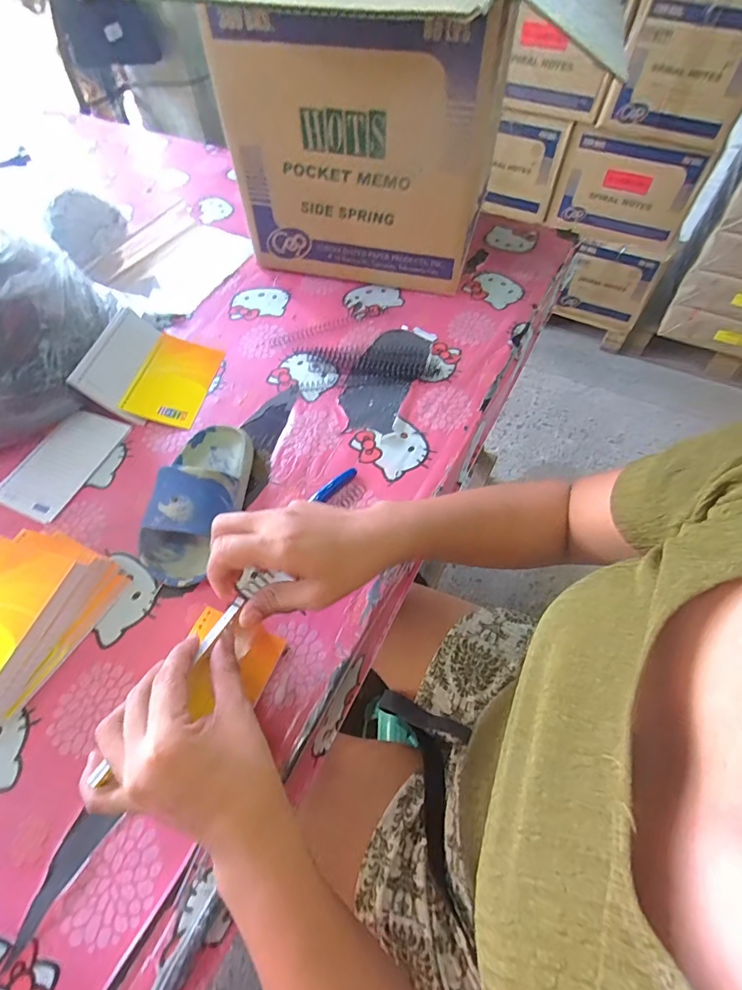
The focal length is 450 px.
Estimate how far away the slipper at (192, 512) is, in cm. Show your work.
Opposite edges: (222, 425), (168, 587)
Real size across the view: about 16.3 cm
Apparent size = sqrt((222 - 168)^2 + (587 - 425)^2) = 171 px
Distance = focal length * real size / apparent size = 450 * 16.3 / 171 = 42.9 cm
